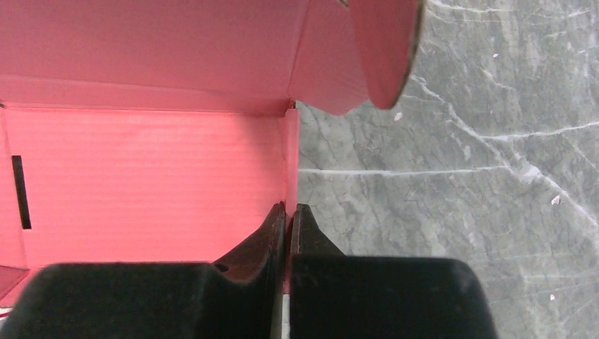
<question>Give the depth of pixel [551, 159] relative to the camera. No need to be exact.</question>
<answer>It's 21 centimetres away.</answer>
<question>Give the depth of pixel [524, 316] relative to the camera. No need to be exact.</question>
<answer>It's 23 centimetres away.</answer>
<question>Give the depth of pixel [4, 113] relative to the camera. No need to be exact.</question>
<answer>It's 14 centimetres away.</answer>
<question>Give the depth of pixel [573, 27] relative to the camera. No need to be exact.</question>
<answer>It's 20 centimetres away.</answer>
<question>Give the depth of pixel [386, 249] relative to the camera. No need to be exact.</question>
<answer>It's 19 centimetres away.</answer>
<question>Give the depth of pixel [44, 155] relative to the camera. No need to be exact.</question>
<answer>It's 15 centimetres away.</answer>
